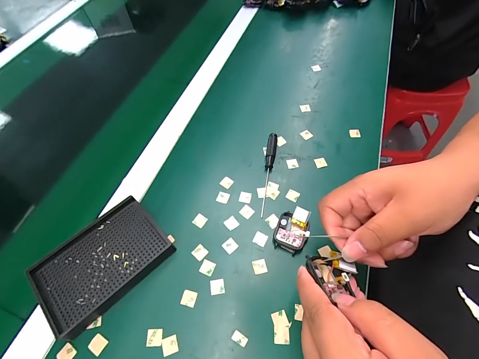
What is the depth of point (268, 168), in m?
0.34
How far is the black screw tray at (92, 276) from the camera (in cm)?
29.4
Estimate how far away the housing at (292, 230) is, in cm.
30.6
